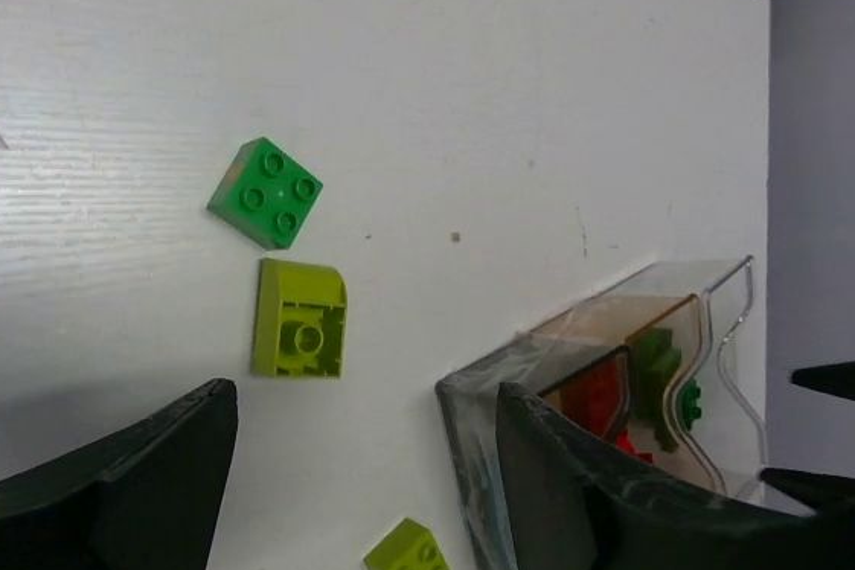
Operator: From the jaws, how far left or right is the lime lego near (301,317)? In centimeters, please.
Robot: That's 2.9 centimeters left.
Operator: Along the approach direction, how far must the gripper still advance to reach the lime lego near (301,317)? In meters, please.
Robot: 0.074 meters forward.
